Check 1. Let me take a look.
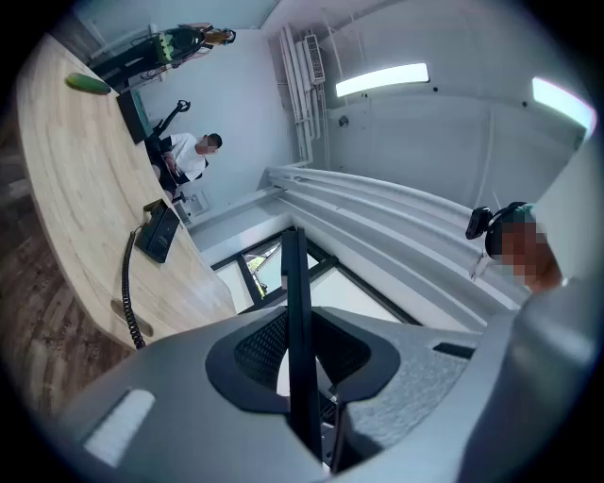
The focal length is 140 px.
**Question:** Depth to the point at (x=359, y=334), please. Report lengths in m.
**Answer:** Around 0.06 m

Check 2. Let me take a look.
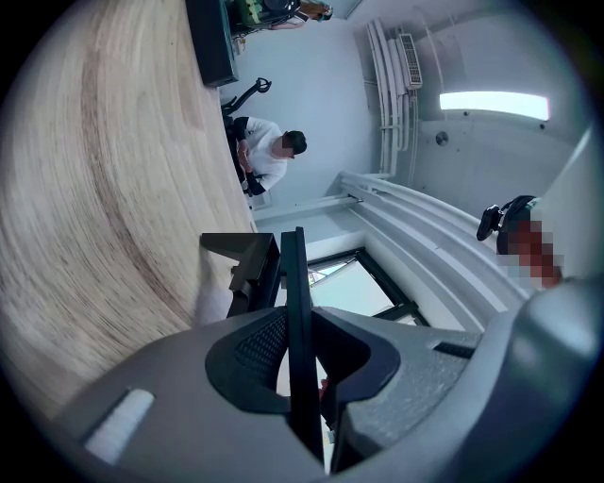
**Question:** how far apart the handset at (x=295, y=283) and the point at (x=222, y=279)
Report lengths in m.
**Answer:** Around 0.14 m

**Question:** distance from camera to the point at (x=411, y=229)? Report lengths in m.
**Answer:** Around 1.15 m

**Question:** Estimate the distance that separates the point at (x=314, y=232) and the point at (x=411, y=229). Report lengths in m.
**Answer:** Around 1.05 m

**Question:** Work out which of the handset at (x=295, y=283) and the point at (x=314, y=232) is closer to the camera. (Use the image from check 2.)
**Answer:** The handset at (x=295, y=283)

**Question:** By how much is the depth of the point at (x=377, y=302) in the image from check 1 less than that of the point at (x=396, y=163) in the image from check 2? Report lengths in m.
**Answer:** 0.85 m

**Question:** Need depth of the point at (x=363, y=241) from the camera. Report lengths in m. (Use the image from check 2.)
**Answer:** Around 1.68 m

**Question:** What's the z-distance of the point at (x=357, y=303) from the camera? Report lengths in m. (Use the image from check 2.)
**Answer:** Around 1.33 m

